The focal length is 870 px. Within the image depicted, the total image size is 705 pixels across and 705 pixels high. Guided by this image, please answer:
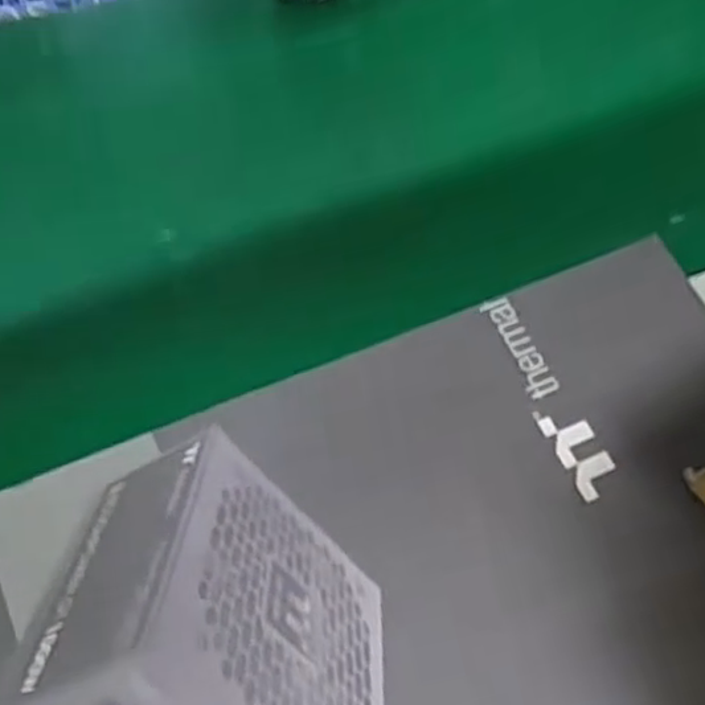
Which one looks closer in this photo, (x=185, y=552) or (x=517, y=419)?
(x=185, y=552)

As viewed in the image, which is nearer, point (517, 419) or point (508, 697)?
point (508, 697)

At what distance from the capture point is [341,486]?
0.31 metres

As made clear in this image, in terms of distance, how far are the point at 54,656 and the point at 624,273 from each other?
0.26 m

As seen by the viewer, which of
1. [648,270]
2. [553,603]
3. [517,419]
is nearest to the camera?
[553,603]

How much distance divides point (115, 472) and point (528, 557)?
14.5cm

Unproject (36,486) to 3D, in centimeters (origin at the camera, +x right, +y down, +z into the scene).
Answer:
(-10.7, 4.5, 28.8)

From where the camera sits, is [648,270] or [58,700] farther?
[648,270]

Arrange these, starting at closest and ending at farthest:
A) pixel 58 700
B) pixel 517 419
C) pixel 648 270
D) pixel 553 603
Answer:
1. pixel 58 700
2. pixel 553 603
3. pixel 517 419
4. pixel 648 270

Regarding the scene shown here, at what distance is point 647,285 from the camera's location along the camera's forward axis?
0.36m

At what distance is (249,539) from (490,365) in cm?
11.2

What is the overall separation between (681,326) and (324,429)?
15.1cm

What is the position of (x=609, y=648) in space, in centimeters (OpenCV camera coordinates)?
(8.5, 9.8, 28.8)

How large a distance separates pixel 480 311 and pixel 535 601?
11.2 cm

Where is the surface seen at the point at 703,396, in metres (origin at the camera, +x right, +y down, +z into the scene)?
(0.134, 0.017, 0.336)

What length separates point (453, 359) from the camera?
0.33 meters

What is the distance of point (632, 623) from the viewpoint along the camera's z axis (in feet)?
0.97

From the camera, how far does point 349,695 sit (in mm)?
274

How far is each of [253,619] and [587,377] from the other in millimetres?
155

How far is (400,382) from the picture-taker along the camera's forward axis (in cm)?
32.3

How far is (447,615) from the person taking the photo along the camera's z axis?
0.29 metres

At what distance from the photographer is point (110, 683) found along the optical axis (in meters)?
0.27

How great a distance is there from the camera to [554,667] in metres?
0.28
